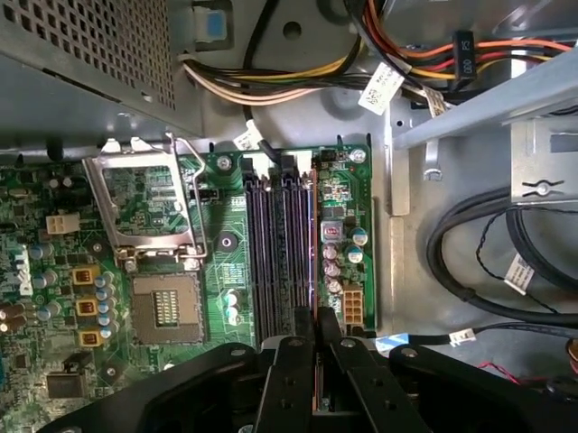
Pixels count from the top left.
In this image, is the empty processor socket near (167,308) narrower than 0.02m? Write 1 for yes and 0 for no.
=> 0
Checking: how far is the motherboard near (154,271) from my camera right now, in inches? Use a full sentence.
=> The range from the camera to the motherboard near (154,271) is 7.9in.
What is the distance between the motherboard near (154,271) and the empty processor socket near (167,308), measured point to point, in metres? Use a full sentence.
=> From the motherboard near (154,271) to the empty processor socket near (167,308) it is 0.022m.
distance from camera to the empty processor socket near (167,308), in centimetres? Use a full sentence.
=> The empty processor socket near (167,308) is at a depth of 20.3cm.
